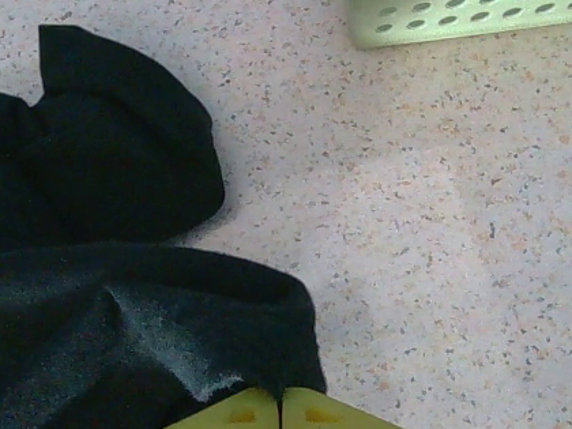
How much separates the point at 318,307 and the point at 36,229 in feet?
0.440

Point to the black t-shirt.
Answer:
[0, 335]

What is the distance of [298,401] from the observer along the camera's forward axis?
0.271 ft

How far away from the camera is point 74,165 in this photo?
9.49 inches

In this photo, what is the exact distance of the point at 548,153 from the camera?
258 millimetres

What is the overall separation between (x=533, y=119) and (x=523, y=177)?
0.030 meters

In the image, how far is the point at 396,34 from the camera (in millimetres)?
258

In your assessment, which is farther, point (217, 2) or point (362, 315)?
point (217, 2)

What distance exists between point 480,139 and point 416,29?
6.2cm

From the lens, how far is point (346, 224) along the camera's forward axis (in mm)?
261

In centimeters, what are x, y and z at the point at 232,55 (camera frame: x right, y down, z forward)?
(-2.9, -8.4, 28.2)

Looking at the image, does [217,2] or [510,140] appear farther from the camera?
[217,2]

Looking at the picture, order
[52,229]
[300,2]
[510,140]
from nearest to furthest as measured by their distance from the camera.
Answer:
[52,229] → [510,140] → [300,2]

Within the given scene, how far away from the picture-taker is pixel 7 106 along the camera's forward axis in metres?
0.248

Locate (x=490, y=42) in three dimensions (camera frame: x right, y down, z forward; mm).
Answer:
(103, -86, 270)

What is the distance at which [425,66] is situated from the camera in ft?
0.889

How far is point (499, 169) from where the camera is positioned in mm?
259

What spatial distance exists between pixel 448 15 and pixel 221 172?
127mm
